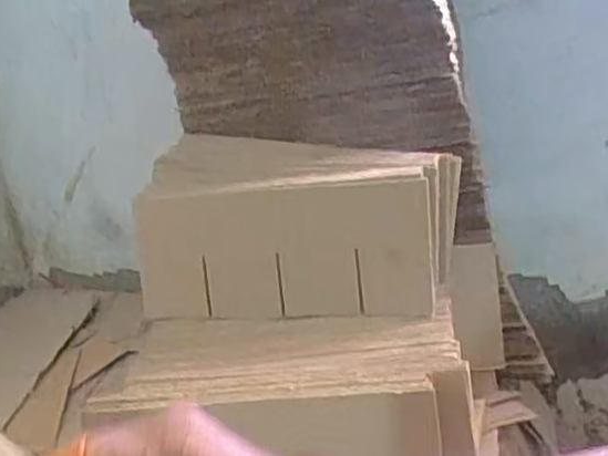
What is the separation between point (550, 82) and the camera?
88.2 cm

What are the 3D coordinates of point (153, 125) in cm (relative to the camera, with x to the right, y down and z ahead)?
(-20.2, -13.7, 99.7)

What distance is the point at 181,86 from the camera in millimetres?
847

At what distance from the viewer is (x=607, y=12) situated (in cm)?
81.2

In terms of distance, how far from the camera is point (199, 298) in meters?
0.781

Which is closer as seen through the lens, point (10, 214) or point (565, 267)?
point (565, 267)

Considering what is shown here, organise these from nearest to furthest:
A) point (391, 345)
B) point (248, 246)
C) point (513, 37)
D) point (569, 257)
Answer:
point (391, 345) < point (248, 246) < point (513, 37) < point (569, 257)

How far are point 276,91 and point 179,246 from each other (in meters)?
0.199

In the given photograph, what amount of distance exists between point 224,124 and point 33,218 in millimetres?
434

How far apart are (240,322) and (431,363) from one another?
0.213m

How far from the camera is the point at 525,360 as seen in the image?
817 mm

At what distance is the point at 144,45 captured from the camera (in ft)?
3.092

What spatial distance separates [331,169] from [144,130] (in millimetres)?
363

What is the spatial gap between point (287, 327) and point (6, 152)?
1.882 ft

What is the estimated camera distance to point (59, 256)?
1.148 m

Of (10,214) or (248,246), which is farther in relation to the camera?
(10,214)

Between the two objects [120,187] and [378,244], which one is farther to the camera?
[120,187]

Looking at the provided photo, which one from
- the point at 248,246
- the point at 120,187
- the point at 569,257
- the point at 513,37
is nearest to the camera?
the point at 248,246

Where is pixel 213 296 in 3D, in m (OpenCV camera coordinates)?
(-0.095, 0.071, 0.779)

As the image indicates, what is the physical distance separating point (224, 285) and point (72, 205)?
439 millimetres

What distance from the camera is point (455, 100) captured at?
793 mm

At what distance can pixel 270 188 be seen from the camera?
2.449 feet

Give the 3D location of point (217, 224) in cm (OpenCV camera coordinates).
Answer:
(-8.9, -0.4, 76.5)
